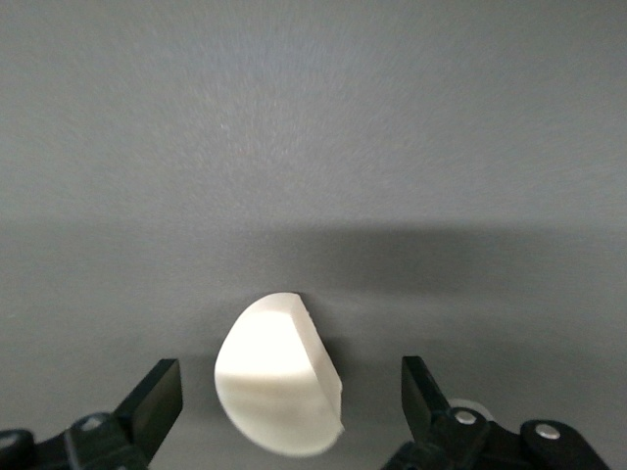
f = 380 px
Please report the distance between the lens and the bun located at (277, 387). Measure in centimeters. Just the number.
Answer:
14
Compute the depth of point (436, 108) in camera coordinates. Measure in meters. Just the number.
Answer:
0.16
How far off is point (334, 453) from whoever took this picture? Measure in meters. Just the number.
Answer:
0.18
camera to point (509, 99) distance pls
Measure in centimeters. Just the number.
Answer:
15
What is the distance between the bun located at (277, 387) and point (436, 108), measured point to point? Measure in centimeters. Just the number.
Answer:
13
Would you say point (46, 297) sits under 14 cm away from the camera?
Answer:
no
